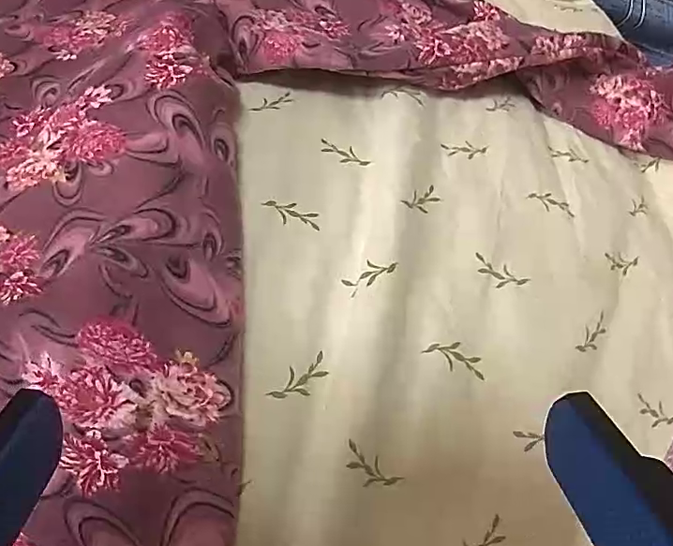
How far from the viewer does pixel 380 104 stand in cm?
30.4

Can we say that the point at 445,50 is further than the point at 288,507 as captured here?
Yes

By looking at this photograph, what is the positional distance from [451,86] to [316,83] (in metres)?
0.077

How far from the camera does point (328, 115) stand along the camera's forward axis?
29.3 centimetres

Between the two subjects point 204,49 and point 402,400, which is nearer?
point 402,400

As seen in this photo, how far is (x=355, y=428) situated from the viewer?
20.5 cm

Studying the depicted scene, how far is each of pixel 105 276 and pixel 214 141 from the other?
8.1 cm

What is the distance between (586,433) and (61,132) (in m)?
0.232

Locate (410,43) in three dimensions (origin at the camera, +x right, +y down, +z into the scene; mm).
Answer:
(42, -125, 297)

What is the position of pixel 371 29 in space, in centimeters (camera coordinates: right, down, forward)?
(2.3, -14.7, 32.8)

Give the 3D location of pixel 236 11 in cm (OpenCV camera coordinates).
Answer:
(-5.4, -14.4, 29.1)

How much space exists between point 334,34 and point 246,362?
0.673ft

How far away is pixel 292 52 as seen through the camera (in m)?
0.285

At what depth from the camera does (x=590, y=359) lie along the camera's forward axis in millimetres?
236

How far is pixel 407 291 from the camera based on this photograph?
239mm

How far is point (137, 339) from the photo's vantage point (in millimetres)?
184

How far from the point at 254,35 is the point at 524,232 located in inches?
6.80

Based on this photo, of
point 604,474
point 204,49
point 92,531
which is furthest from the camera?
point 204,49

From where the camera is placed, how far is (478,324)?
236 millimetres

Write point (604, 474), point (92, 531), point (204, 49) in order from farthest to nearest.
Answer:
point (204, 49) → point (92, 531) → point (604, 474)

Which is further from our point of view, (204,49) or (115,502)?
(204,49)

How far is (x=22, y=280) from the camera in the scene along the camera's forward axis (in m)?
0.187

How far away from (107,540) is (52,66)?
0.807 ft
